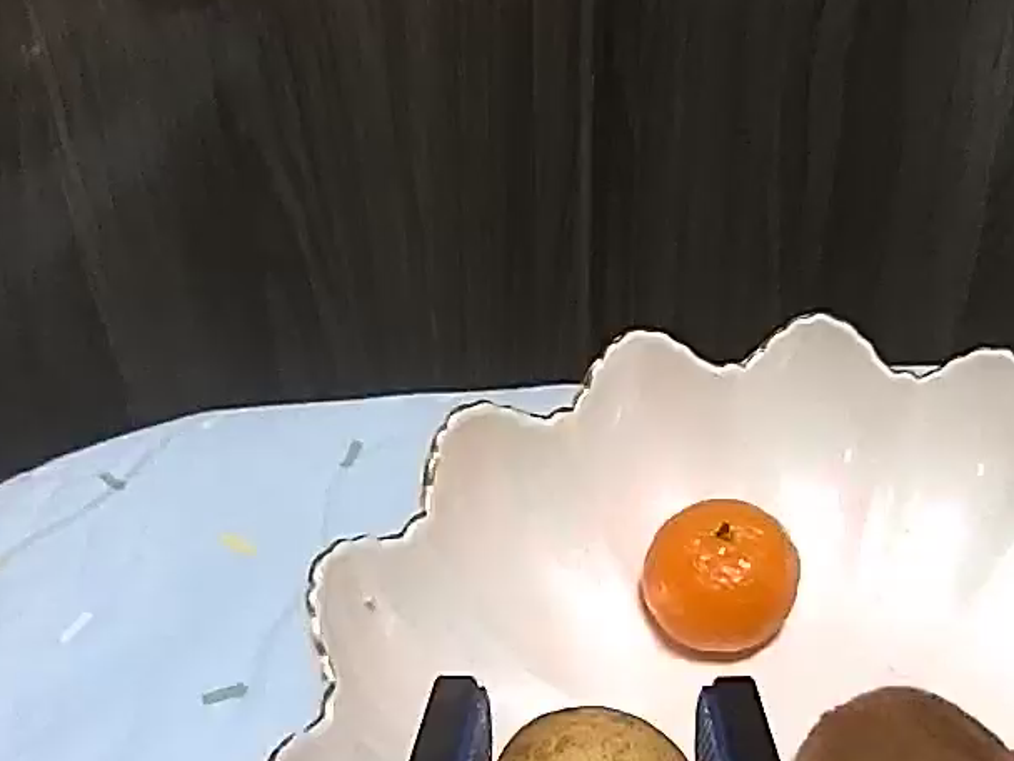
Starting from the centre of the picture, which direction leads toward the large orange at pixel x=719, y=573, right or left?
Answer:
right
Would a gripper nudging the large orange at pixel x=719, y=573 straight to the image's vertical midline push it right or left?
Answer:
left
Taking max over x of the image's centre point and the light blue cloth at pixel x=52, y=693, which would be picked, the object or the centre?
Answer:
the centre
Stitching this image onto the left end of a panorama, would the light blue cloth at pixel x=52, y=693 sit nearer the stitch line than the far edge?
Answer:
no
